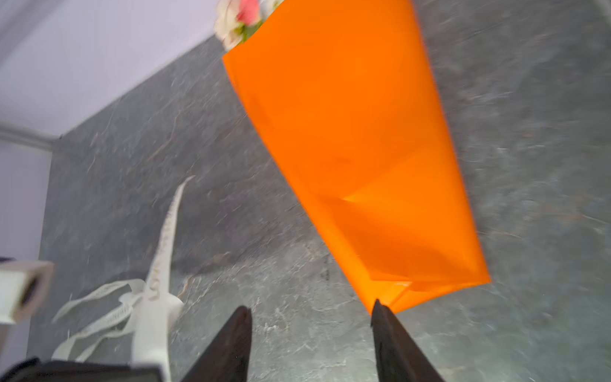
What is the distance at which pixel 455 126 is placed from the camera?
28.3 centimetres

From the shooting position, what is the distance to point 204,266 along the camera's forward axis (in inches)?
16.10

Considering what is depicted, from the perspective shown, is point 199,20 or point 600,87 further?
point 199,20

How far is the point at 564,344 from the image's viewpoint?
22.0cm

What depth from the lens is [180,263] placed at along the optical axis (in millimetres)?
432

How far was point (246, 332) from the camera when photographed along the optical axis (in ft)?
0.298

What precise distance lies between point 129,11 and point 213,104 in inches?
8.95

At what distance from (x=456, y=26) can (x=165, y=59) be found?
561 mm

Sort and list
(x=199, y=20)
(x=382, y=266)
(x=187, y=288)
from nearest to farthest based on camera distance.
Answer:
(x=382, y=266) < (x=187, y=288) < (x=199, y=20)

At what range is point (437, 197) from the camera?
0.246 metres

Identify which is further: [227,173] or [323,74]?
[227,173]

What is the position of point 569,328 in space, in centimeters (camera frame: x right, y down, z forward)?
(23.3, 11.3, 22.0)

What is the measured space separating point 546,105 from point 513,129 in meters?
0.037

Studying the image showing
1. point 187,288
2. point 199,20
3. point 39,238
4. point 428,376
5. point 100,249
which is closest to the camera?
point 428,376

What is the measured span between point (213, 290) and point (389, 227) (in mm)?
288

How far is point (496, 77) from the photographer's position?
273 millimetres

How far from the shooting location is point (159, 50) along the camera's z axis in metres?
0.536

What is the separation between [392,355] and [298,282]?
10.67 inches

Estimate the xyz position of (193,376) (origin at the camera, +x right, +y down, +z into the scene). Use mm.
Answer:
(-28, 43, 65)

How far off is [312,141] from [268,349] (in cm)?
25.9

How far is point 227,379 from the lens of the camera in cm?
7.6

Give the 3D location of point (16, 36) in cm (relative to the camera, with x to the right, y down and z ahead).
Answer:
(-55.0, -27.5, 47.7)

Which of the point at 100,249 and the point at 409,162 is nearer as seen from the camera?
the point at 409,162
